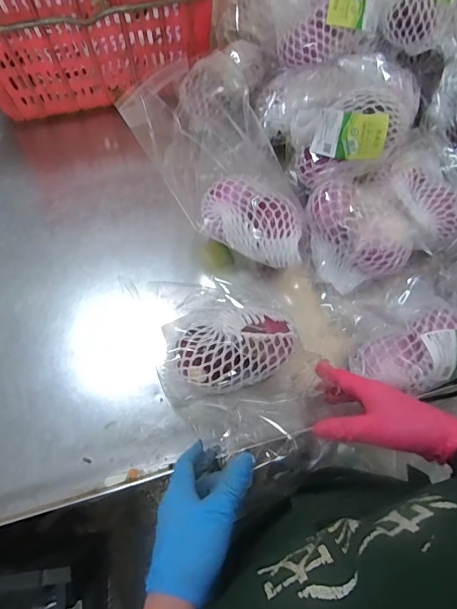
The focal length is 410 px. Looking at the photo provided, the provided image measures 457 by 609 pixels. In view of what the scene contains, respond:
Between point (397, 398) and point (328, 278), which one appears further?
point (328, 278)

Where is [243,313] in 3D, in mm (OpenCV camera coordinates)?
(17, 11, 495)

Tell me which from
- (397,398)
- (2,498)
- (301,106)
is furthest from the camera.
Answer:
(301,106)

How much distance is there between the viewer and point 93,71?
0.625 meters

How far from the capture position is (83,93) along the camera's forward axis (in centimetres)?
65.9

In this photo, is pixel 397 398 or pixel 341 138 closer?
pixel 397 398

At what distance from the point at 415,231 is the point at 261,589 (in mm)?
452

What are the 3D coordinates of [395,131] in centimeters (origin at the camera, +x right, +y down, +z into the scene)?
(21.9, -22.7, 54.4)

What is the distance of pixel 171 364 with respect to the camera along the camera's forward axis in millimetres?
525

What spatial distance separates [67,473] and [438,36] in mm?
816

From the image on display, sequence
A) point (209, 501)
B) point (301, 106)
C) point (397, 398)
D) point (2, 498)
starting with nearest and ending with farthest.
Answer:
1. point (209, 501)
2. point (397, 398)
3. point (2, 498)
4. point (301, 106)

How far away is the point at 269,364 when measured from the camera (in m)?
0.498

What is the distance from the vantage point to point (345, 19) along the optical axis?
58.9cm

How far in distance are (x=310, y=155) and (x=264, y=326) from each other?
0.880ft

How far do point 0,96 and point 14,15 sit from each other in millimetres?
152

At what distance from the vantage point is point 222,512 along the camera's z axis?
344mm

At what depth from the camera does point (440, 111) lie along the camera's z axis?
2.146 feet

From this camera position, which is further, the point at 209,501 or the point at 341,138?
the point at 341,138

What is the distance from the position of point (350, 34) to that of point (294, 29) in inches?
3.50

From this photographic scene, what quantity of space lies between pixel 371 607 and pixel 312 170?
1.689 ft

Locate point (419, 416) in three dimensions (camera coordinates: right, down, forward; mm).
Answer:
(179, 104, 399)

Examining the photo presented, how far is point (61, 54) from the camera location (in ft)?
1.926

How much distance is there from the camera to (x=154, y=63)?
2.097 ft
